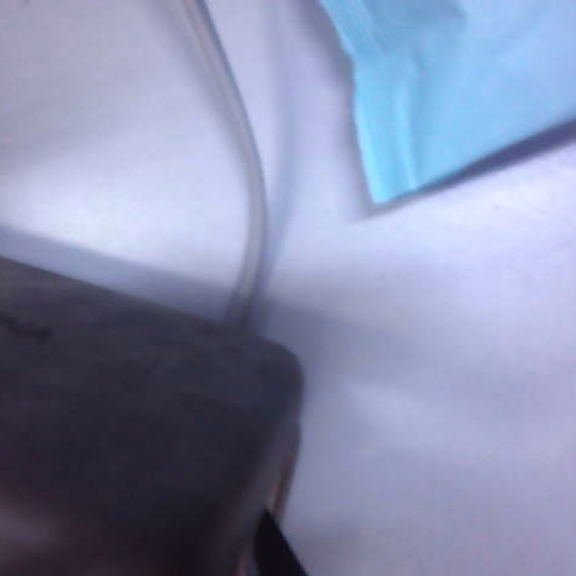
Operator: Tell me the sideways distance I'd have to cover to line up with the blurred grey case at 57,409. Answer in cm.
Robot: 1.3 left
